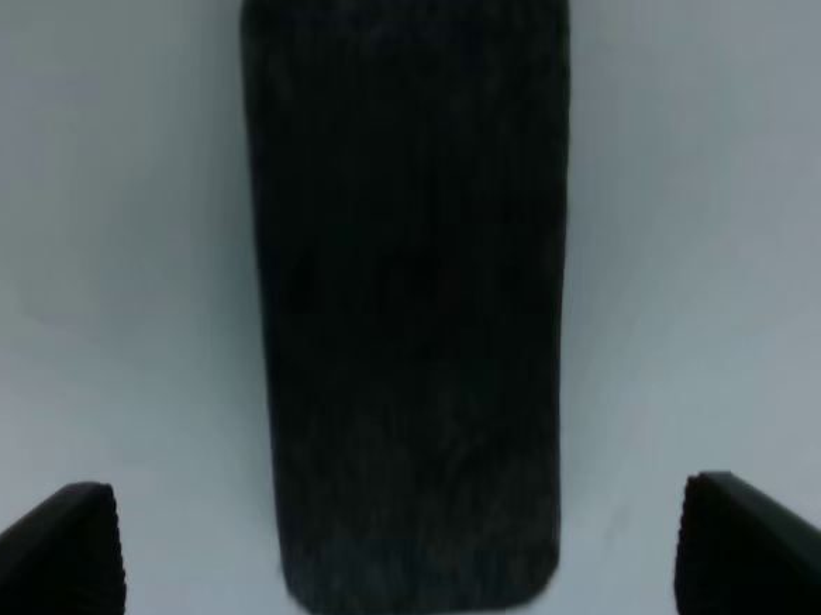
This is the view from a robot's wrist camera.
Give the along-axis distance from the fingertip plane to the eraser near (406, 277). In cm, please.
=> 3.1 cm
